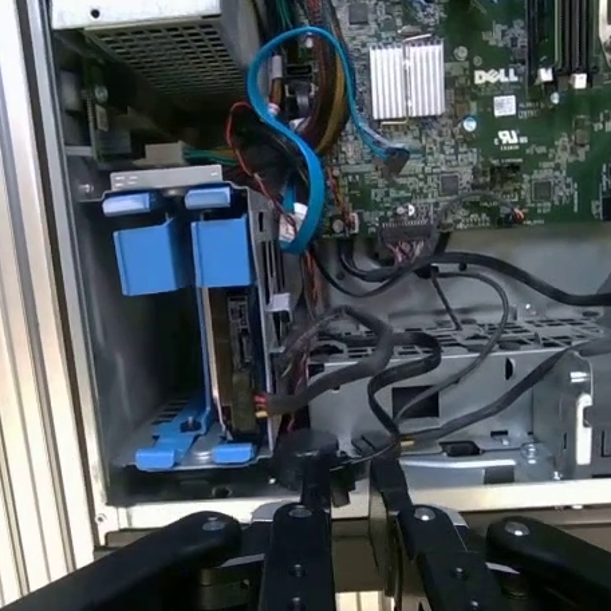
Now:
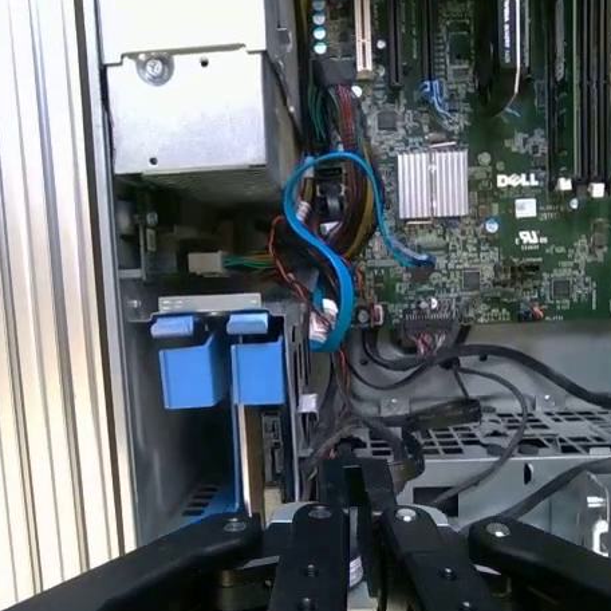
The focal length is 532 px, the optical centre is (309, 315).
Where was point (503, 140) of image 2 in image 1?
[480, 32]
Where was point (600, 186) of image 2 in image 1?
[582, 77]
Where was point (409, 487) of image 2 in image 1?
[388, 388]
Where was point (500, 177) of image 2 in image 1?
[478, 73]
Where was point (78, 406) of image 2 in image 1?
[43, 335]
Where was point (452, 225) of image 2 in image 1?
[428, 126]
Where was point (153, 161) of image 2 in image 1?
[95, 13]
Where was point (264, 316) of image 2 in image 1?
[226, 190]
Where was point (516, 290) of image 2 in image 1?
[496, 193]
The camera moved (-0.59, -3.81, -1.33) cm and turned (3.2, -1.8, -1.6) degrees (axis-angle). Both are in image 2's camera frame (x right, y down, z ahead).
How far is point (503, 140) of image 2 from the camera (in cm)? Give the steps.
Match in image 1: (480, 32)
Lens distortion: small
Corrected for the turn = (480, 32) rotated by (-3.2, 1.8, 1.6) degrees = (501, 71)
Shift in y = 71 - 140 = -69 px
Pixels from centre = 71 - 315 = -244 px
Depth = (focal length × move down - pixels from centre × move ahead) / shift = (532 × (-3.81) - (-244) × (-1.33)) / (-69) = (-2026.92 - 324.52) / (-69) = -2351.44 / (-69) = 34.1 cm
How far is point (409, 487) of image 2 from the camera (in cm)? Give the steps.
Match in image 1: (388, 388)
Lens distortion: small
Corrected for the turn = (388, 388) rotated by (-3.2, 1.8, 1.6) degrees = (403, 421)
Shift in y = 421 - 487 = -66 px
Pixels from centre = 421 - 315 = 106 px
Depth = (focal length × move down - pixels from centre × move ahead) / shift = (532 × (-3.81) - 106 × (-1.33)) / (-66) = (-2026.92 - (-140.98)) / (-66) = -1885.94 / (-66) = 28.6 cm
